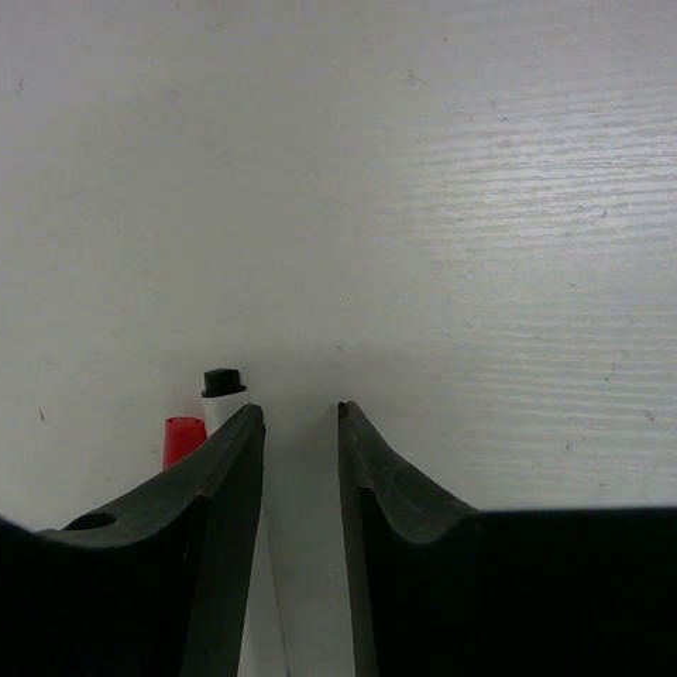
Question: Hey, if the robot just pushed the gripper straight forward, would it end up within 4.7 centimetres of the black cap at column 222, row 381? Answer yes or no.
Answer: Yes

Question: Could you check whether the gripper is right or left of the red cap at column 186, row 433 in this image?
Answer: Right

